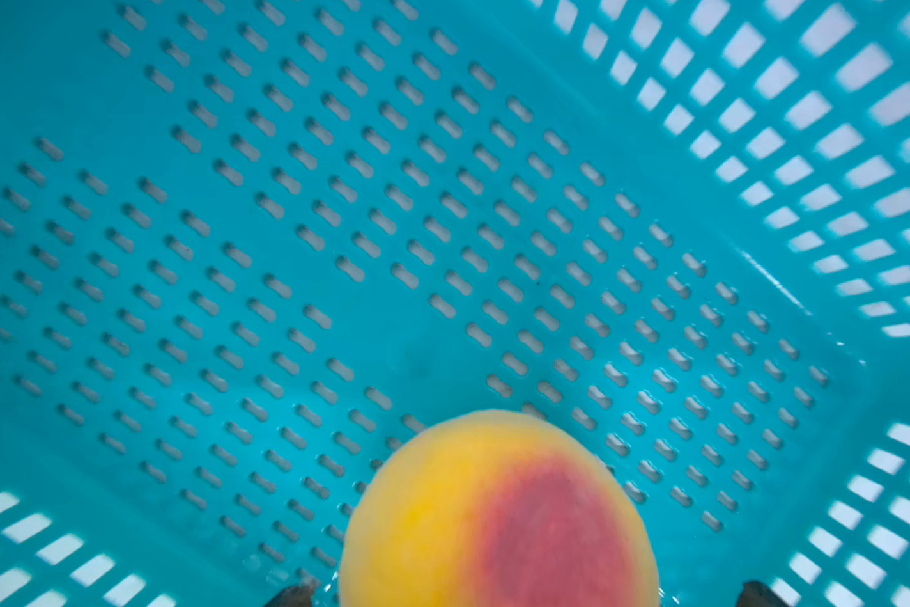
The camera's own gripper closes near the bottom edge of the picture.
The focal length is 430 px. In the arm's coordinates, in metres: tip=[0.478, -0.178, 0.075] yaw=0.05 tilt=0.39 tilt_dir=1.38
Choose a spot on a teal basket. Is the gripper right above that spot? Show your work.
Teal basket: at (344, 239)
Going straight down, the gripper lands at: (514, 602)
Offset right in the picture ≈ -0.049 m
Offset up in the picture ≈ 0.083 m
Picture right, in the arm's axes = (cos(yaw), sin(yaw)) = (cos(0.05), sin(0.05)) = (0.999, 0.050)
Picture up, in the arm's axes = (-sin(yaw), cos(yaw)) = (-0.050, 0.999)
Move = offset right × picture right + offset up × picture up = -0.049 × (0.999, 0.050) + 0.083 × (-0.050, 0.999) = (-0.053, 0.080) m
New position = tip + move = (0.478, -0.178) + (-0.053, 0.080) = (0.425, -0.098) m
Distance to move = √((-0.053)² + 0.080²) = 0.096 m
Lined up (within 0.02 m)? 0.096 ≥ 0.02, so no
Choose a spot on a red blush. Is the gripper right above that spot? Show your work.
Red blush: at (497, 571)
Going straight down, the gripper lands at: (514, 602)
Offset right in the picture ≈ -0.004 m
Offset up in the picture ≈ 0.013 m
Picture right, in the arm's axes = (cos(yaw), sin(yaw)) = (cos(0.05), sin(0.05)) = (0.999, 0.050)
Picture up, in the arm's axes = (-sin(yaw), cos(yaw)) = (-0.050, 0.999)
Move = offset right × picture right + offset up × picture up = -0.004 × (0.999, 0.050) + 0.013 × (-0.050, 0.999) = (-0.005, 0.013) m
New position = tip + move = (0.478, -0.178) + (-0.005, 0.013) = (0.473, -0.165) m
Distance to move = √((-0.005)² + 0.013²) = 0.014 m
Lined up (within 0.02 m)? 0.014 < 0.02, so yes
